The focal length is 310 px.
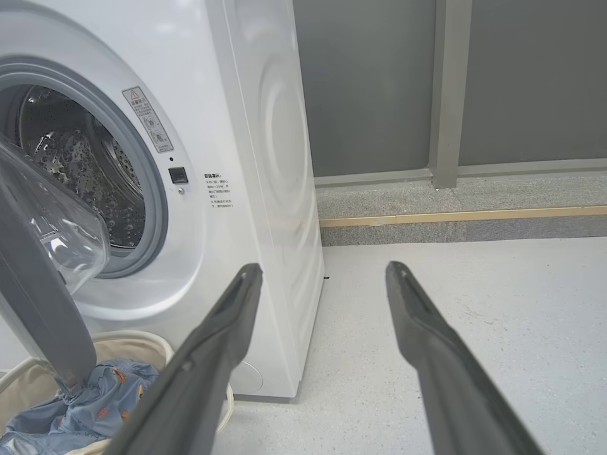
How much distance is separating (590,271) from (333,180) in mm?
917

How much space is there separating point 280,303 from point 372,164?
0.90 meters

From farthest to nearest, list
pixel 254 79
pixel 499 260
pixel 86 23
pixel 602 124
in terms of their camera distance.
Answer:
pixel 602 124, pixel 499 260, pixel 254 79, pixel 86 23

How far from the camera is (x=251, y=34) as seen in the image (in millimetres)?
434

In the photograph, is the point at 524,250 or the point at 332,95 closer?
the point at 524,250

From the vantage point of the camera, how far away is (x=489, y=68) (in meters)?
1.06

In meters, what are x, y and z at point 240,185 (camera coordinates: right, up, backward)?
(-0.083, 0.055, -0.415)

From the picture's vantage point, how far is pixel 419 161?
1.25 metres

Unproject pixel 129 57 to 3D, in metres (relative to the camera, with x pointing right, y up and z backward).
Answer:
(-0.200, 0.195, -0.363)

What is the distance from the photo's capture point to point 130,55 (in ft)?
1.19

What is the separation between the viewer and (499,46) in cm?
102.1

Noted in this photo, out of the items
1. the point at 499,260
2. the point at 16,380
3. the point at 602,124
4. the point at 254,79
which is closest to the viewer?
the point at 254,79

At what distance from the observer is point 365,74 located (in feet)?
3.68

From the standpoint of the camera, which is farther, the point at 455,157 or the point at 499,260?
the point at 455,157

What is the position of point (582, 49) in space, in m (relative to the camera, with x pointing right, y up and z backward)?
(0.976, 0.626, -0.990)

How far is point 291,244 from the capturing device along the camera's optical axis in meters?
0.62

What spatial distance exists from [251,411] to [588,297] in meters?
0.88

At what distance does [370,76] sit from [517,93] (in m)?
0.55

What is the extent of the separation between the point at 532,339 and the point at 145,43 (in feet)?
2.96

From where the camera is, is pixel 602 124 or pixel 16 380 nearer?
pixel 16 380

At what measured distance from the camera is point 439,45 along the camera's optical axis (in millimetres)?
1017

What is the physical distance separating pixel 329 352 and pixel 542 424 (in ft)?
1.40

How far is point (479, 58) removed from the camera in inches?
41.17
